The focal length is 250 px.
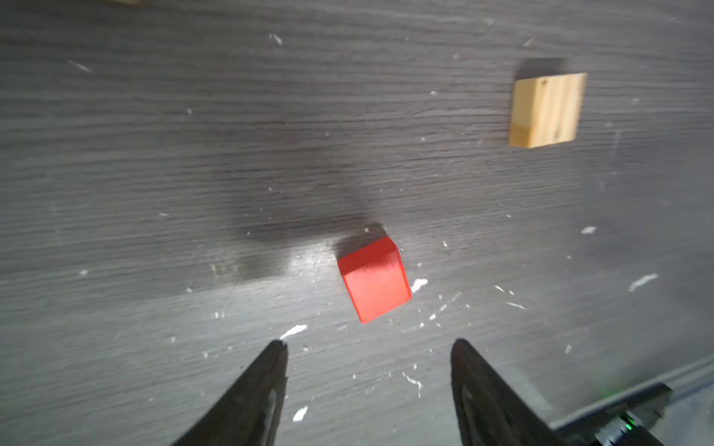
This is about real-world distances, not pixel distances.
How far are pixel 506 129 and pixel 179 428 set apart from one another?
0.739 feet

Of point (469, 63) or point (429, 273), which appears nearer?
point (469, 63)

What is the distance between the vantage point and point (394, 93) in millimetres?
109

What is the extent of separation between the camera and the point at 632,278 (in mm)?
217

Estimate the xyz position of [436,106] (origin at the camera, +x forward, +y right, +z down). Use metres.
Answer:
(0.117, 0.033, -0.047)

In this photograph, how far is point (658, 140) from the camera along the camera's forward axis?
0.171m

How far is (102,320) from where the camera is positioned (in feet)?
0.337

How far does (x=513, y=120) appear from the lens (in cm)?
13.0

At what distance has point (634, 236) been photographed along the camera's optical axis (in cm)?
19.8

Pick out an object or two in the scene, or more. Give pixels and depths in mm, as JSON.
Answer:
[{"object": "red block", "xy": [375, 280], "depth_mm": 119}]

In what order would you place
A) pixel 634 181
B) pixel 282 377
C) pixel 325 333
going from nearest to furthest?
pixel 282 377 → pixel 325 333 → pixel 634 181

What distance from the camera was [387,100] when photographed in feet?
0.358

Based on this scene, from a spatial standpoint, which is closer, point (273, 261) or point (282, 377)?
point (282, 377)

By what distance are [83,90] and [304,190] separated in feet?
0.248

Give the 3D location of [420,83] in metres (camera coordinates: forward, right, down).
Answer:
(0.111, 0.025, -0.054)

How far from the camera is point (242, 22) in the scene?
8.6cm

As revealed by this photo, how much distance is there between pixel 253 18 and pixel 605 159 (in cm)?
21.0

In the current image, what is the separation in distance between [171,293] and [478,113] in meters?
0.161
